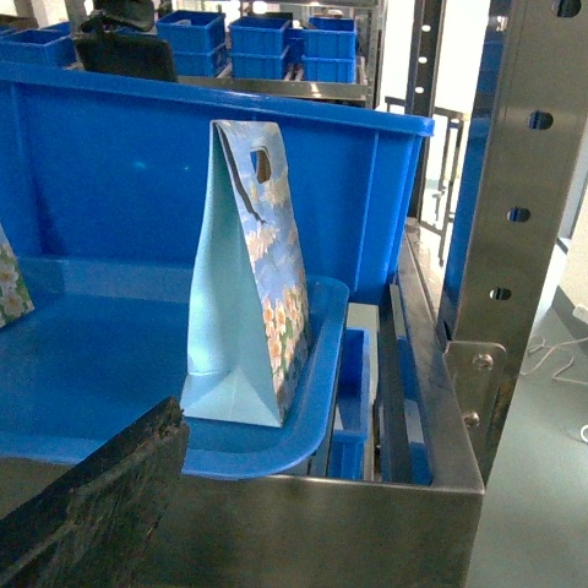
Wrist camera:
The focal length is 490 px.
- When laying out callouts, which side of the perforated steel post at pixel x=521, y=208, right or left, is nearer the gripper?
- left
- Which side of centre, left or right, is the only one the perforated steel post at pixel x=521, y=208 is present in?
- right
